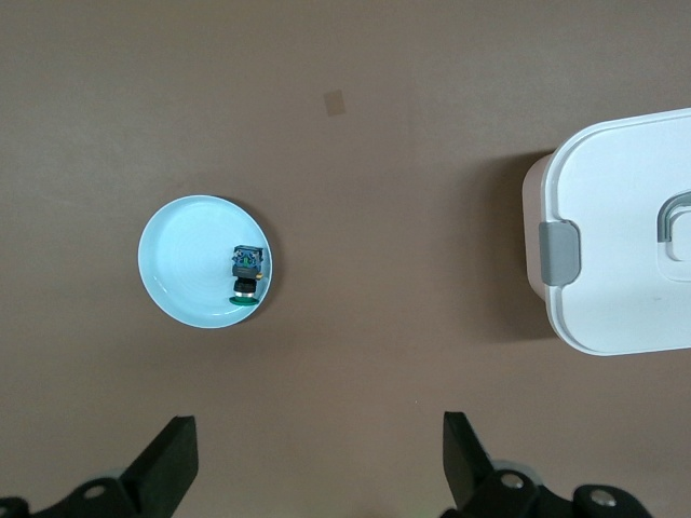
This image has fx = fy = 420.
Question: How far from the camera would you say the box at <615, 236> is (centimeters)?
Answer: About 40.6 centimeters.

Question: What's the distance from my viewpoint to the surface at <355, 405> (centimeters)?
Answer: About 61.8 centimeters.

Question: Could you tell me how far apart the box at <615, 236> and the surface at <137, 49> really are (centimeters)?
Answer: About 60.3 centimeters.

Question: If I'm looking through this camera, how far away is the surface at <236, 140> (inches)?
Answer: About 21.7 inches.

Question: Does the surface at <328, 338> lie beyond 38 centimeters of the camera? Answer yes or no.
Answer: Yes.

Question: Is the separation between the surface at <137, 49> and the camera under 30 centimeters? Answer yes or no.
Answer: No.

